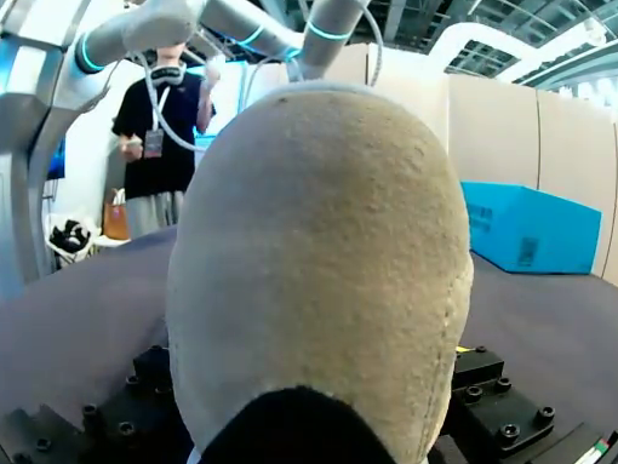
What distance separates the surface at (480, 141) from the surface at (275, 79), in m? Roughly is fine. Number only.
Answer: 1.7
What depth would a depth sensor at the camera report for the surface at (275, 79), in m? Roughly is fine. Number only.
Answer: 1.8
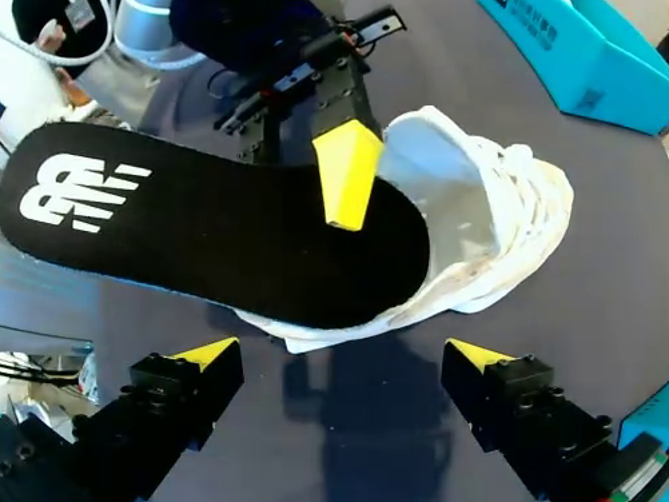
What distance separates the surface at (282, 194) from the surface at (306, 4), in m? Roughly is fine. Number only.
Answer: 0.1
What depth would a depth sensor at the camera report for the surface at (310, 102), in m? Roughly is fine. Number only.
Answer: 0.3
